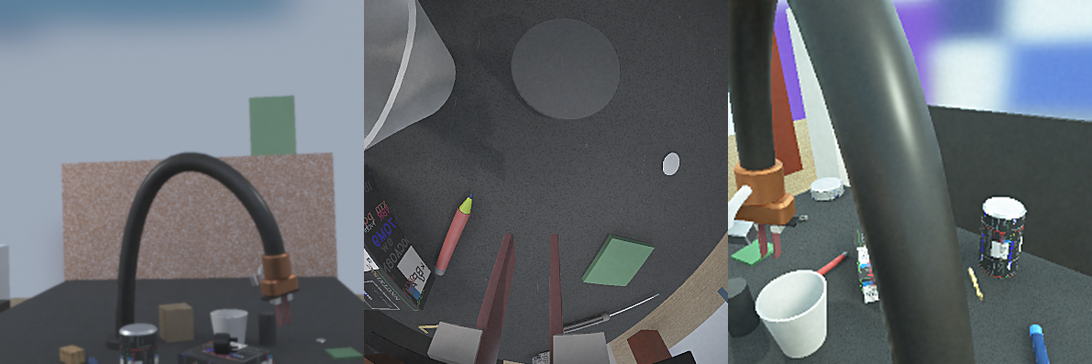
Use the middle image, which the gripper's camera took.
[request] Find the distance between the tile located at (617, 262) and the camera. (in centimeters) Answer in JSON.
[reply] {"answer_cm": 18.0}
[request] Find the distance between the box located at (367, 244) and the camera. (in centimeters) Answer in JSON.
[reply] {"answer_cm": 10.3}
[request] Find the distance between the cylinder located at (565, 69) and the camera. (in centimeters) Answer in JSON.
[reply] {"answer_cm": 6.0}
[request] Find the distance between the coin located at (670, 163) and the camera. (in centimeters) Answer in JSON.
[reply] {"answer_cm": 15.4}
